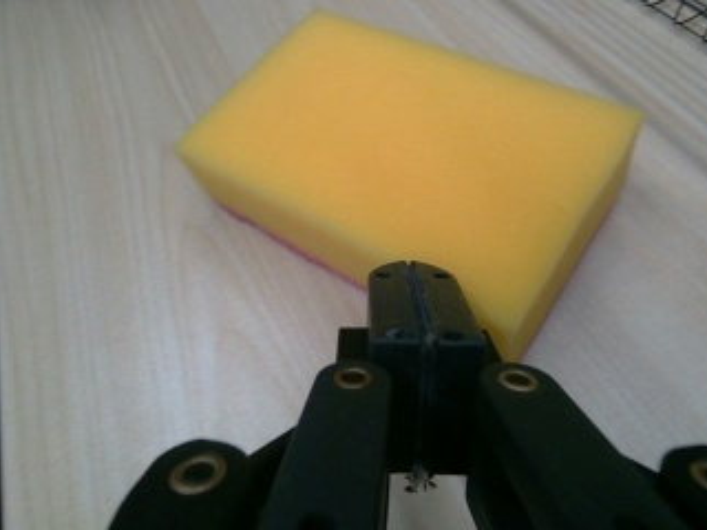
distance point (365, 184) to point (345, 221) (cm): 1.2
point (540, 219) z distance from camera (cm): 10.0
est. distance point (540, 219) to point (429, 325) (cm): 3.9
point (345, 221) depth value (cm): 10.0
further back: point (429, 325) or point (365, 184): point (365, 184)
